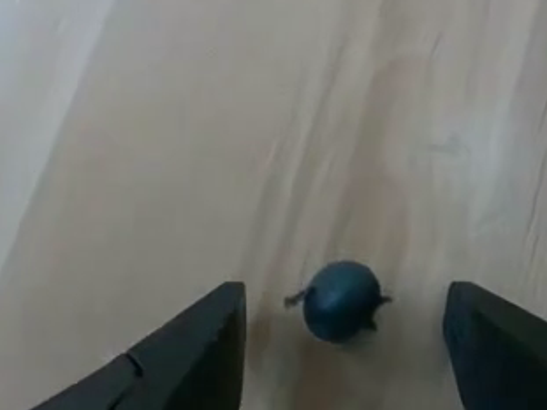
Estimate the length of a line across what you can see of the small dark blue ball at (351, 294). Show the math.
Real size: about 1.5 cm
Edges: (312, 330), (374, 275)
Size in the image = sqrt((374 - 312)^2 + (330 - 275)^2) = 83 px
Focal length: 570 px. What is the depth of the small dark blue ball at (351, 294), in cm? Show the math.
Distance = focal length * real size / size in the image = 570 * 1.5 / 83 = 10.3 cm
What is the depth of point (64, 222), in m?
0.121
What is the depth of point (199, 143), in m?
0.124
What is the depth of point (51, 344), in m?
0.116
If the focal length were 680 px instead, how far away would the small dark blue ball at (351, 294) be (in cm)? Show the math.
Distance = focal length * real size / size in the image = 680 * 1.5 / 83 = 12.3 cm
